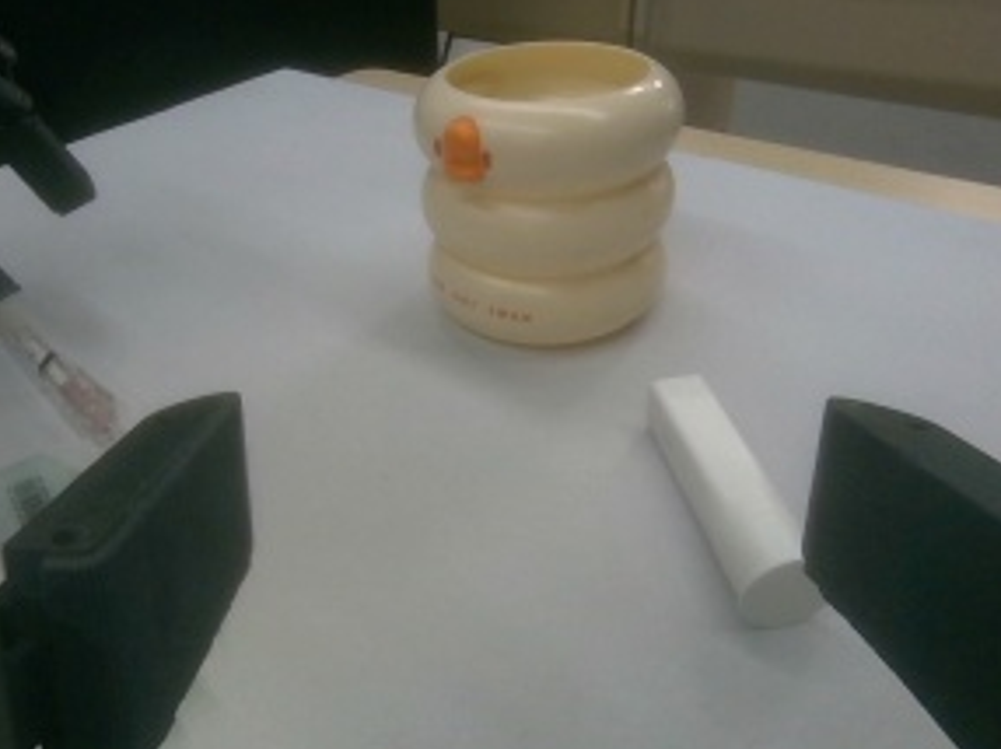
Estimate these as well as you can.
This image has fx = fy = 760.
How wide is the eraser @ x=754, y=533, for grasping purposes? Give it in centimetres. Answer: Approx. 2.2 cm
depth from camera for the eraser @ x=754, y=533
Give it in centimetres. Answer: Approx. 20.2 cm
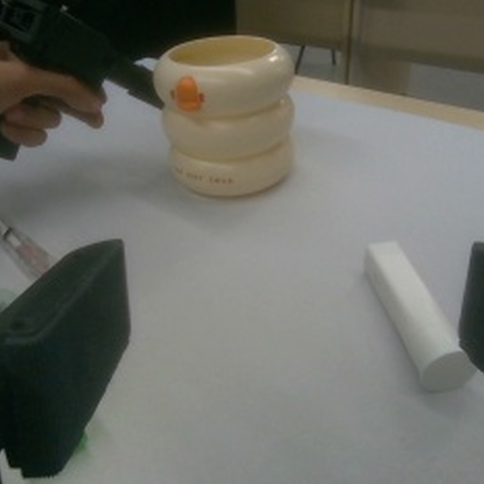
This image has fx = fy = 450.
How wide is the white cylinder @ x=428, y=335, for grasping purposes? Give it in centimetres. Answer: Approx. 2.3 cm
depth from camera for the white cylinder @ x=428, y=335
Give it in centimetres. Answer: Approx. 20.4 cm
